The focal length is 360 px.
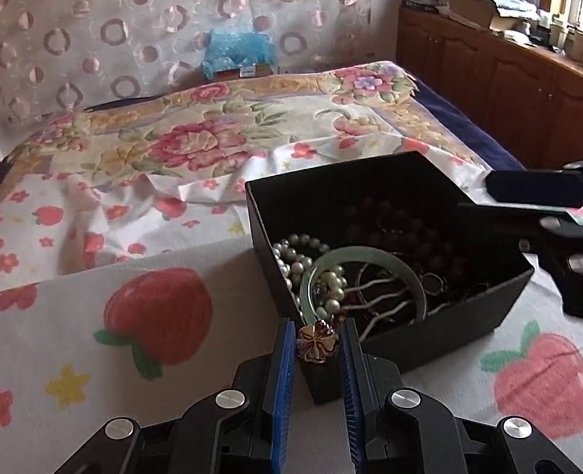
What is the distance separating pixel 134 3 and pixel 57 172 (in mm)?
1160

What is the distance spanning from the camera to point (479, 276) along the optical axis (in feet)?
0.665

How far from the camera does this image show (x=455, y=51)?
152.4 cm

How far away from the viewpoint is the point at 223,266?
25.0cm

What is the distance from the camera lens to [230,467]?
2.54 inches

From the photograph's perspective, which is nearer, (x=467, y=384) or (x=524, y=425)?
(x=524, y=425)

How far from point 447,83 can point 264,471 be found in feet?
6.535

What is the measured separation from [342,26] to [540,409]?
2.082m

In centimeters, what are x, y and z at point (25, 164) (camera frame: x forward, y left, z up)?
(84.5, 78.6, 21.1)

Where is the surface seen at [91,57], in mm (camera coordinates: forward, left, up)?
(1515, 1052, 922)

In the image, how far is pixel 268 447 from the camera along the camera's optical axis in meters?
0.067

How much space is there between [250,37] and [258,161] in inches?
49.66

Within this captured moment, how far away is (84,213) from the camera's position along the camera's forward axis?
68.8 centimetres

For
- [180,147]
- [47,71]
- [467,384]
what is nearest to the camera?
[467,384]

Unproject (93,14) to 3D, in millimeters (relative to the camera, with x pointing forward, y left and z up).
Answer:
(1372, 1017, 1105)

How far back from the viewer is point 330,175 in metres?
0.237

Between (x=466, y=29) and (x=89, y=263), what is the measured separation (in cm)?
178.7

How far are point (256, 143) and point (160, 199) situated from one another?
0.314 m

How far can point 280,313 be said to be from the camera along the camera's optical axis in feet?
0.694

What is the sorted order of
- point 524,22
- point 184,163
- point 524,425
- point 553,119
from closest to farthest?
point 524,425, point 184,163, point 553,119, point 524,22

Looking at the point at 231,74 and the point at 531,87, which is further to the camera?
the point at 231,74

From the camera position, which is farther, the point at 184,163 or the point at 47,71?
the point at 47,71

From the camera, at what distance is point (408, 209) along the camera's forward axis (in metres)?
0.259
